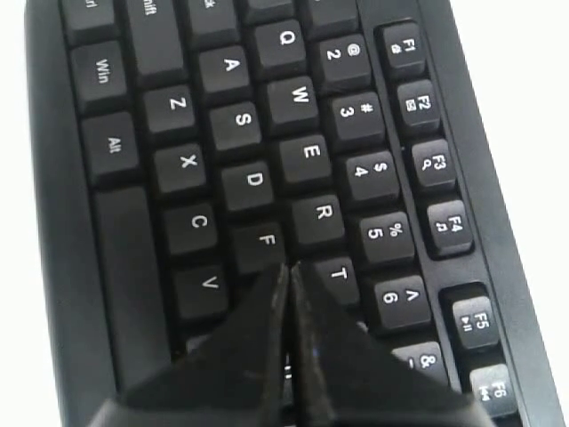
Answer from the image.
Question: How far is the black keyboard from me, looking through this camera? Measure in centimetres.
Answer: 13.4 centimeters

